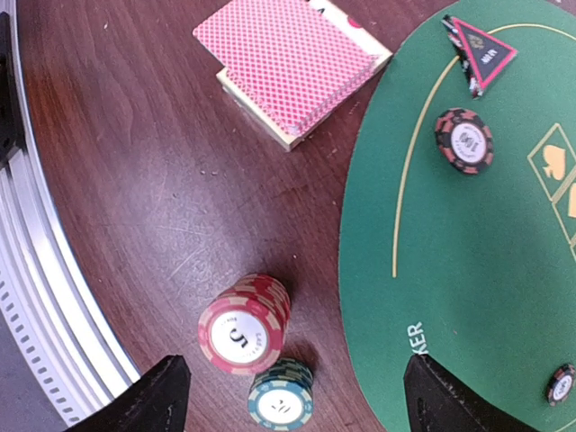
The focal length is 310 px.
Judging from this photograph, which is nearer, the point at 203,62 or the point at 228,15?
the point at 228,15

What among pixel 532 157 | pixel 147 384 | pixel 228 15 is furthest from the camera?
pixel 532 157

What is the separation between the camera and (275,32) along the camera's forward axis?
0.152 m

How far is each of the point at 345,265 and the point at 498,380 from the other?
0.562 ft

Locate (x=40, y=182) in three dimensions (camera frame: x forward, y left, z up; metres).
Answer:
(0.191, 0.209, 0.026)

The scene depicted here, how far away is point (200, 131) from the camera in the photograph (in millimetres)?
190

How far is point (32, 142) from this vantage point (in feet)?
0.629

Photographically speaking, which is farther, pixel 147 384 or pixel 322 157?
pixel 322 157

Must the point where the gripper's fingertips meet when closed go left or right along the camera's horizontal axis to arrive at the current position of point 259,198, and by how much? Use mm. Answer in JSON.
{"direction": "left", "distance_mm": 22}

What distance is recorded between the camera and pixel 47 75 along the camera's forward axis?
192mm

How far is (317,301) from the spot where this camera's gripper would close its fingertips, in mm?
98

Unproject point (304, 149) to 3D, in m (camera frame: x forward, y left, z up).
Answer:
(0.189, -0.008, 0.040)

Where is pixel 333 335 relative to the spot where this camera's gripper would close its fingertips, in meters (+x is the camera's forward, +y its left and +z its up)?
(0.097, -0.025, -0.025)

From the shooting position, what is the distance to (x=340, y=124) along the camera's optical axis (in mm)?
188

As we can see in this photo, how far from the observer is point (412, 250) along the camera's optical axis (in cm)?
18.6

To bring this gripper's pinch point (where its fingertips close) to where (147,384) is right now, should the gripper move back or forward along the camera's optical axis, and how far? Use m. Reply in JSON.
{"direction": "back", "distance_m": 0.021}

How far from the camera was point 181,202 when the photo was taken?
0.190 m

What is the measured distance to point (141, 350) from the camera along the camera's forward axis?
19.1cm

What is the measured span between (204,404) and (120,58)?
0.272m

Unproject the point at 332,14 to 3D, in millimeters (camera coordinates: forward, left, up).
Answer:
(167, -26, 128)

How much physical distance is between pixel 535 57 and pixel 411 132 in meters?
0.157

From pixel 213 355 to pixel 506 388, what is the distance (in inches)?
9.41

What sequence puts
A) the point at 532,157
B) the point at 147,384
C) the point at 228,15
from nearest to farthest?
1. the point at 147,384
2. the point at 228,15
3. the point at 532,157

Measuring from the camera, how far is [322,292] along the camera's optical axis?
0.620ft

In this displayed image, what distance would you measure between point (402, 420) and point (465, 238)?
0.146 meters

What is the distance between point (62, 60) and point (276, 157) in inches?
8.52
